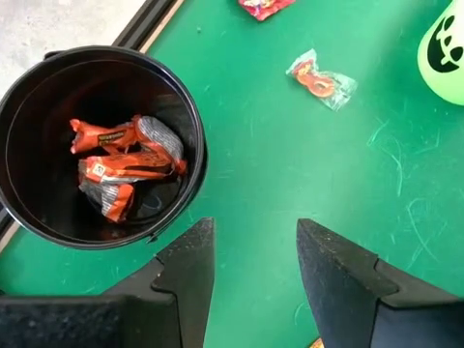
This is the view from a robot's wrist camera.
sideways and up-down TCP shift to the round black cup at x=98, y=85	Left by 122 mm; up by 38 mm
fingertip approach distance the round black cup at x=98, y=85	179 mm
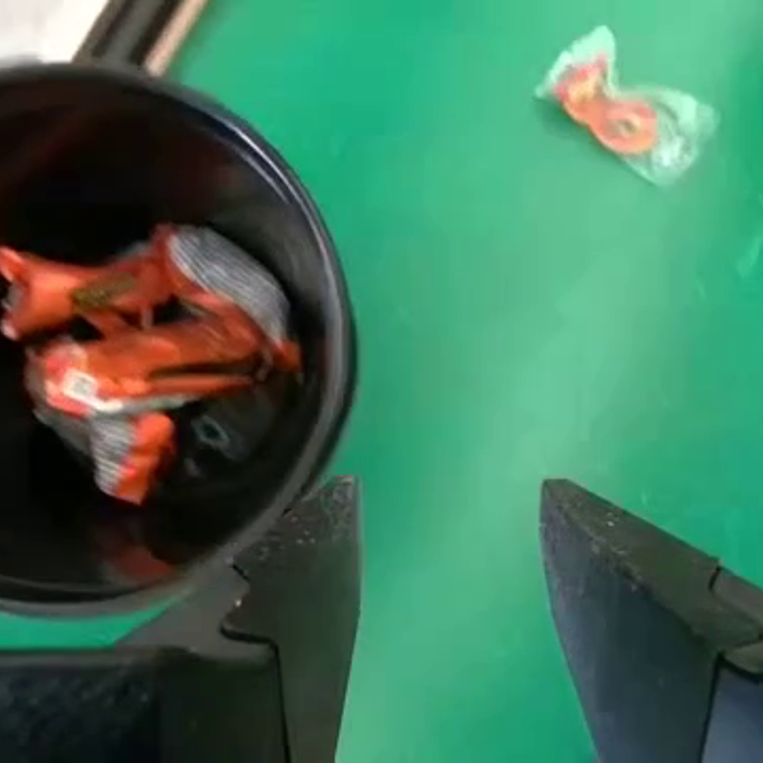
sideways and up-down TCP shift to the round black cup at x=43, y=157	Left by 121 mm; up by 50 mm
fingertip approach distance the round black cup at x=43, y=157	130 mm
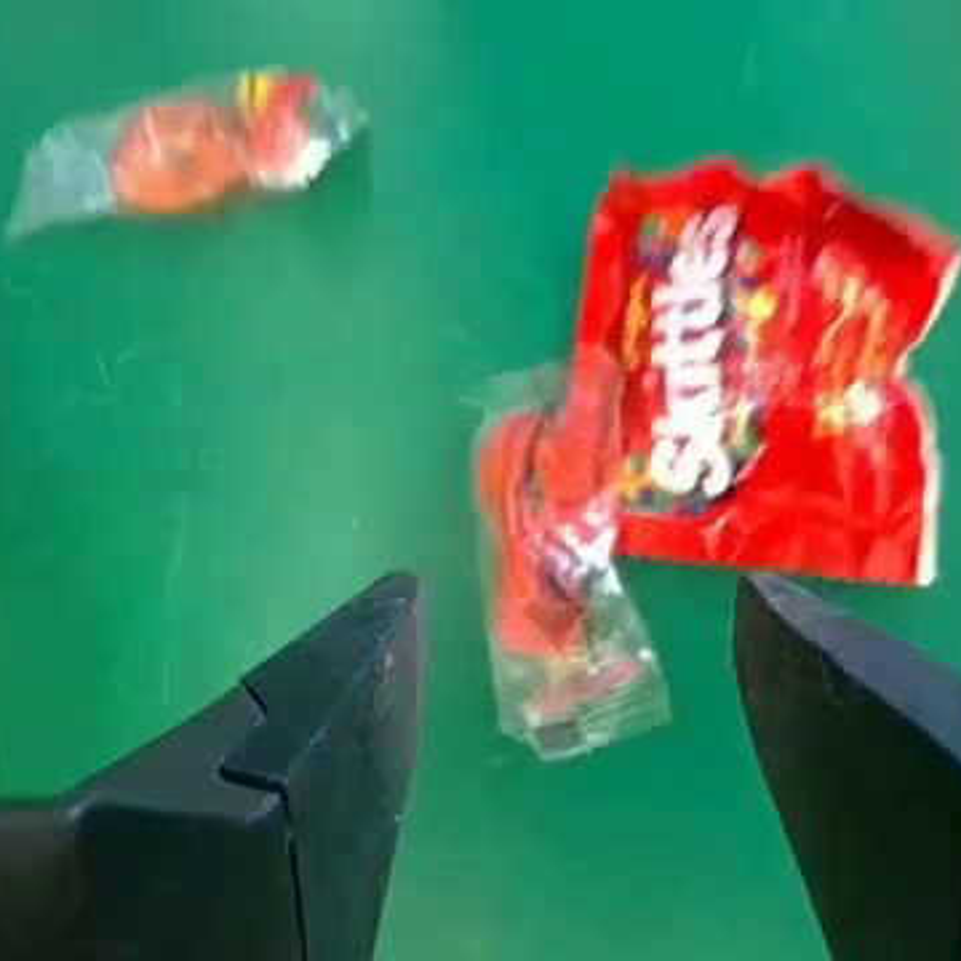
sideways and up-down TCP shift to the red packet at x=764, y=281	Right by 36 mm; up by 33 mm
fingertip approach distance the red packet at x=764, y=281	70 mm
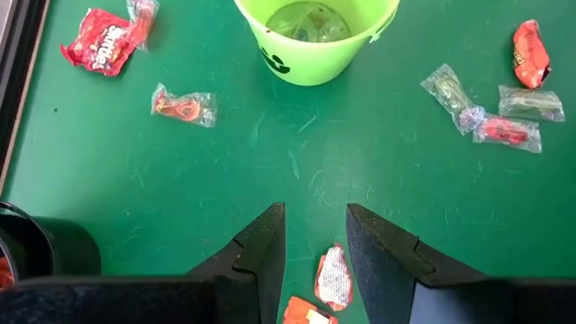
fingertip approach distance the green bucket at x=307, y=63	183 mm
